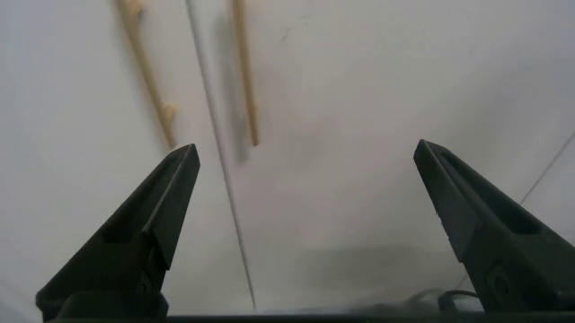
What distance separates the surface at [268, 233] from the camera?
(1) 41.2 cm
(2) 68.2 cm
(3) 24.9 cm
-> 1
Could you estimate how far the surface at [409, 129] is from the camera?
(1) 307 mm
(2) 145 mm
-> 1
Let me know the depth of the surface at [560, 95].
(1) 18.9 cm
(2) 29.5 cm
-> 2
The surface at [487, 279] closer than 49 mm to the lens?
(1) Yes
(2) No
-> 2
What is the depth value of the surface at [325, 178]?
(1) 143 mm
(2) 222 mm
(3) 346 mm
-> 3
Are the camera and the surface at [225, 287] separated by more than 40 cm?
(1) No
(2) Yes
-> 2
